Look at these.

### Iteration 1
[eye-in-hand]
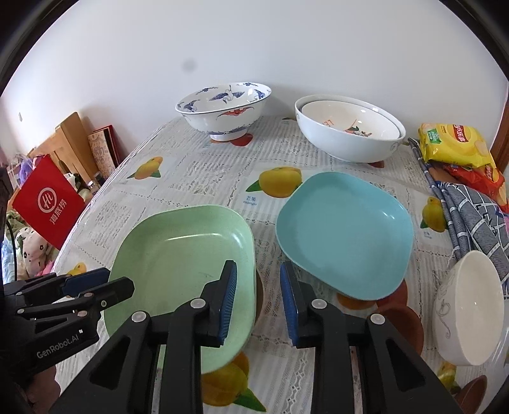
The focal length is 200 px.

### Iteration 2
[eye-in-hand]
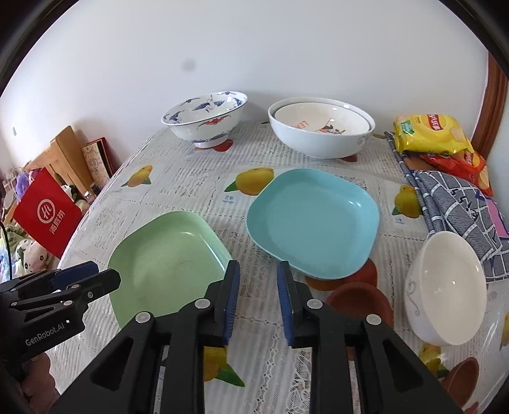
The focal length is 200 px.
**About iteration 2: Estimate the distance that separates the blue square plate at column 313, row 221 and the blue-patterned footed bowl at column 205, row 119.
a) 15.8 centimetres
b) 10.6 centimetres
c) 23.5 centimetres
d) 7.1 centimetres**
c) 23.5 centimetres

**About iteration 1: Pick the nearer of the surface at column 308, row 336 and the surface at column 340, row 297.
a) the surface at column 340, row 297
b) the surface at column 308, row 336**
b) the surface at column 308, row 336

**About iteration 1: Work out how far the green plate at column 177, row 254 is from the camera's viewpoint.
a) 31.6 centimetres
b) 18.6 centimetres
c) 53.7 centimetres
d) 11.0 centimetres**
b) 18.6 centimetres

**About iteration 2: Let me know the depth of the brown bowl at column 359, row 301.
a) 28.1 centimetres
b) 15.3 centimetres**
b) 15.3 centimetres

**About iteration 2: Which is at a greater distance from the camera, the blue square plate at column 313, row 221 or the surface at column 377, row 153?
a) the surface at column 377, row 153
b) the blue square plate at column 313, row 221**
a) the surface at column 377, row 153

